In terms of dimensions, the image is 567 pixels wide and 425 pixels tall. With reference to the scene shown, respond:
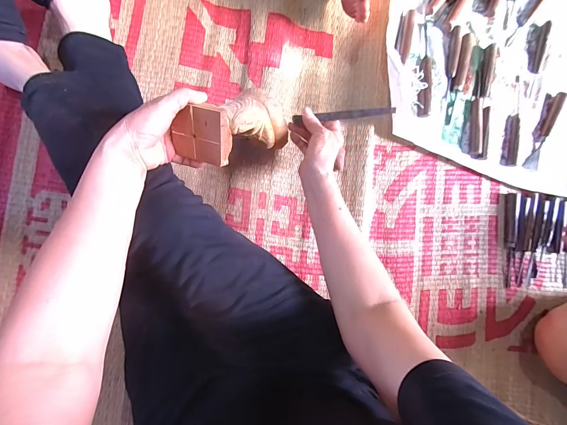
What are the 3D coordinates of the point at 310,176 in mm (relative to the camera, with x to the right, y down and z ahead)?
(40, -53, 429)

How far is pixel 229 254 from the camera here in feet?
1.098

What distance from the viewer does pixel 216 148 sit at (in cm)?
34.8

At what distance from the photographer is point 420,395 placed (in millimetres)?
216

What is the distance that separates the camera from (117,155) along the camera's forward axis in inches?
11.63

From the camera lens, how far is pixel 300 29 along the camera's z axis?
0.548 metres

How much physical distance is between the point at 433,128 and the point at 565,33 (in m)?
0.341

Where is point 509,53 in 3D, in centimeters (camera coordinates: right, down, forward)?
(45.4, -32.1, 58.0)

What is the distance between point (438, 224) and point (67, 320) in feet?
1.942

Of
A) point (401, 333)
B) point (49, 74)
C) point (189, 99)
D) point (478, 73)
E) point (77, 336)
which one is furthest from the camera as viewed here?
point (478, 73)

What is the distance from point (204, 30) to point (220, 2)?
0.060m

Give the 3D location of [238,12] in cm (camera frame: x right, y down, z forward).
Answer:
(-8.2, -36.6, 52.8)

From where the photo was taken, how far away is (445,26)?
1.847ft

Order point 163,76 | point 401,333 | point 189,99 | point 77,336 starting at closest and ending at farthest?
point 77,336
point 401,333
point 189,99
point 163,76

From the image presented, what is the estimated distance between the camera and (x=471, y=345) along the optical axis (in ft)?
1.854

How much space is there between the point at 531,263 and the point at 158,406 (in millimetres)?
709

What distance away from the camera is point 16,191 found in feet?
1.577

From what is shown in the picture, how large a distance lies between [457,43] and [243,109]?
1.510ft

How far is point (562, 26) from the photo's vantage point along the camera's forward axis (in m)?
0.583

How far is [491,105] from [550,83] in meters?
0.131

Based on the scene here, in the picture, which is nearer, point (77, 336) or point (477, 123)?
point (77, 336)

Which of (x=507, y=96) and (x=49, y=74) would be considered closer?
(x=49, y=74)

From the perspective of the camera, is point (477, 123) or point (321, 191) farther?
point (477, 123)
